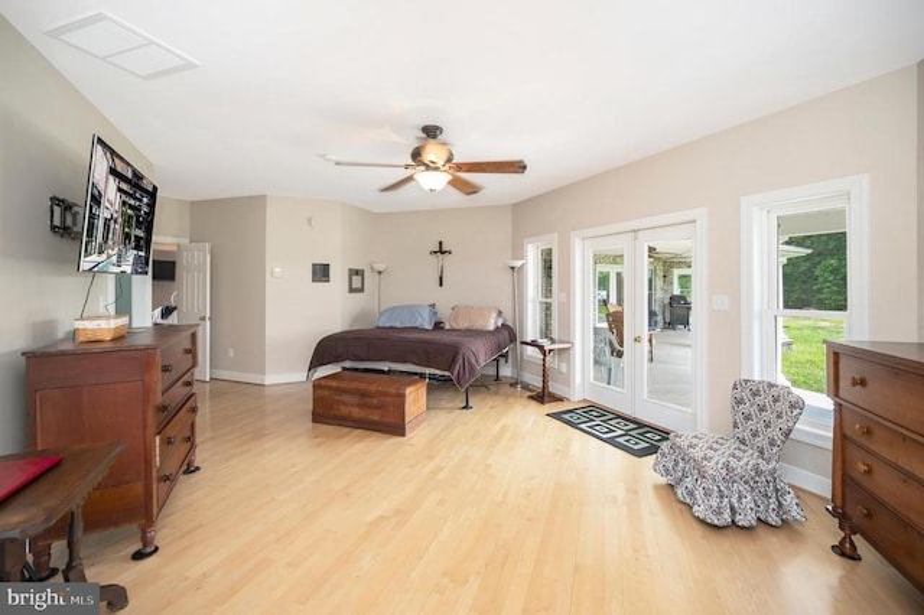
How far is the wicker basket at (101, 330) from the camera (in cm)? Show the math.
Edges: (73, 330), (128, 327)
Physical size ≈ 28.3 cm
Apparent size = √((128 − 73)² + (330 − 327)²) = 55 px
Focal length ≈ 390 px
Distance = focal length × physical size ÷ apparent size = 390 × 28.3 ÷ 55 = 200.7 cm
